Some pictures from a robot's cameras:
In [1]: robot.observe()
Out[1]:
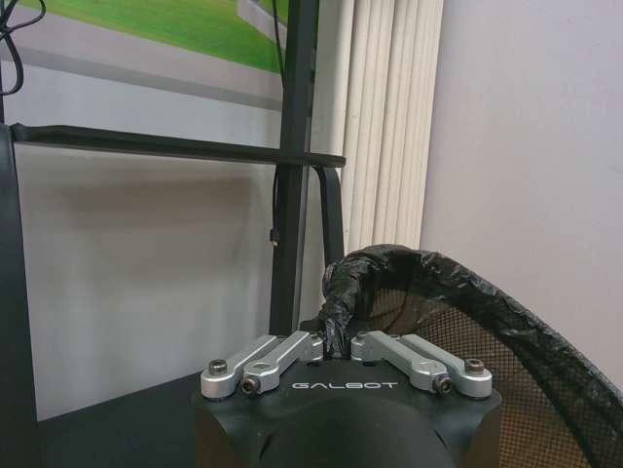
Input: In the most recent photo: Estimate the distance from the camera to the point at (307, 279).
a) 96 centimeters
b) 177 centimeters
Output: a) 96 centimeters
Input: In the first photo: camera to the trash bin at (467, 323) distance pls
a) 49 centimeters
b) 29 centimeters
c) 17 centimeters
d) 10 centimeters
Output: b) 29 centimeters
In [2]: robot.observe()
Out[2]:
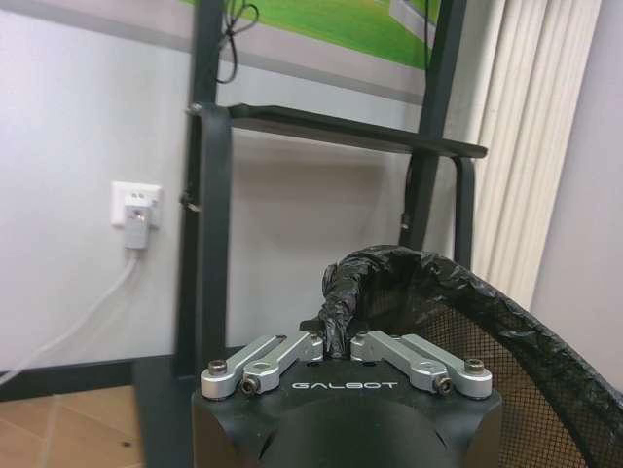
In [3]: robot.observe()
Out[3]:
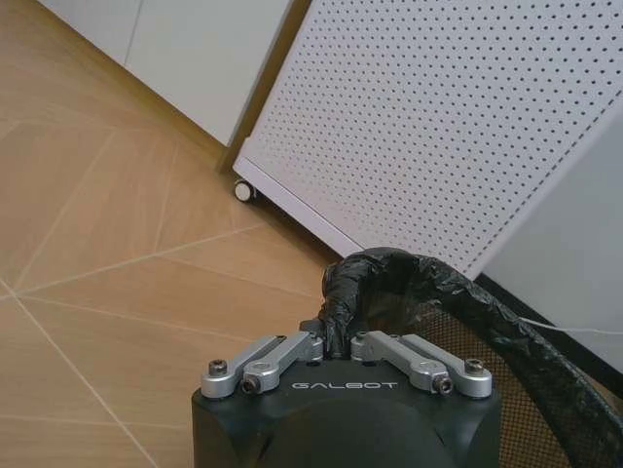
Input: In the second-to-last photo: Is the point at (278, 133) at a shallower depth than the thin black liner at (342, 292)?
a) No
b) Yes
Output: a) No
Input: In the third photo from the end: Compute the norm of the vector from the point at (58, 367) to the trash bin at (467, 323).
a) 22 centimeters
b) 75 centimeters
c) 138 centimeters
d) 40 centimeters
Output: b) 75 centimeters
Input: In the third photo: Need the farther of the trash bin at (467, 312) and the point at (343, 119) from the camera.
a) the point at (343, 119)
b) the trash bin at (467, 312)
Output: a) the point at (343, 119)
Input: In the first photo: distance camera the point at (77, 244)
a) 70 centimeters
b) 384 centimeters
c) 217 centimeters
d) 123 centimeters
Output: a) 70 centimeters
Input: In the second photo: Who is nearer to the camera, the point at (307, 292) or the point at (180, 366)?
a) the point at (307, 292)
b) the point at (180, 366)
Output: b) the point at (180, 366)
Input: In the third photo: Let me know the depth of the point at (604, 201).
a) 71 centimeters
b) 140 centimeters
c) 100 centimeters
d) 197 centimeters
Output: c) 100 centimeters
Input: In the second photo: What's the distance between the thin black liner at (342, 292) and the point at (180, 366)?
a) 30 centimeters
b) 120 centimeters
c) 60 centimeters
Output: c) 60 centimeters
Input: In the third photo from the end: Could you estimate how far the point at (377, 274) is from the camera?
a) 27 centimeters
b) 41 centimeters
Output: a) 27 centimeters
